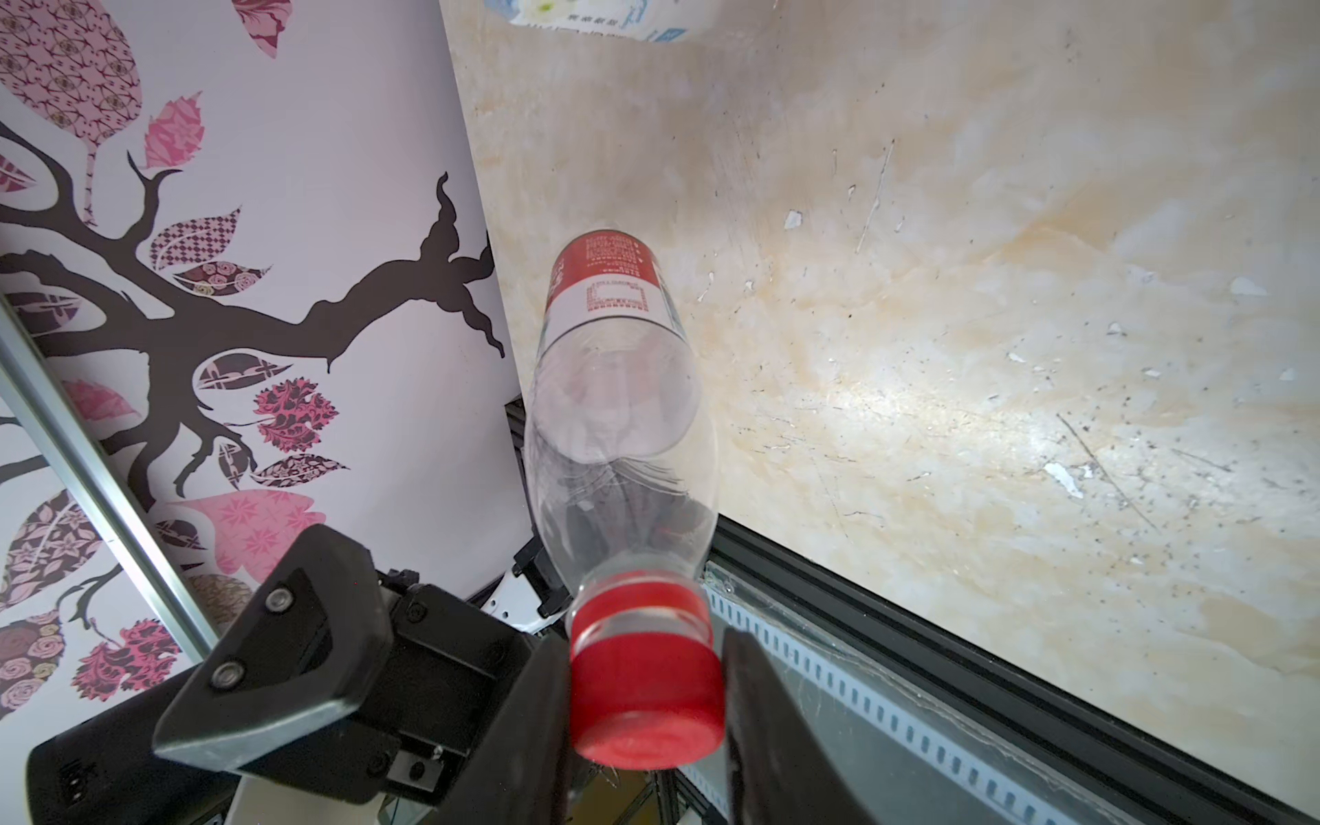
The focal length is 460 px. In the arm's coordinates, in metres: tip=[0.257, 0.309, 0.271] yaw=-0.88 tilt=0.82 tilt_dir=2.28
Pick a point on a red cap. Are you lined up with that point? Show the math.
Red cap: pixel (648, 683)
Spot straight below the gripper: (646, 660)
Gap right in the image: about 0.008 m
Gap up in the image: about 0.011 m (as if seen from straight overhead; perspective puts the point's pixel below the landing spot)
Image right, in the arm's axes = (cos(yaw), sin(yaw)) = (cos(-0.88), sin(-0.88)) = (0.637, -0.771)
Image up, in the arm's axes = (-sin(yaw), cos(yaw)) = (0.771, 0.637)
Move = gap right * image right + gap up * image up = 0.008 * (0.637, -0.771) + 0.011 * (0.771, 0.637) = (0.014, 0.001) m
New position = tip + move = (0.257, 0.309) + (0.014, 0.001) = (0.271, 0.310) m
Length of the move = sqrt(0.014^2 + 0.001^2) = 0.014 m
Lined up (within 0.02 m)? 0.014 < 0.02, so yes
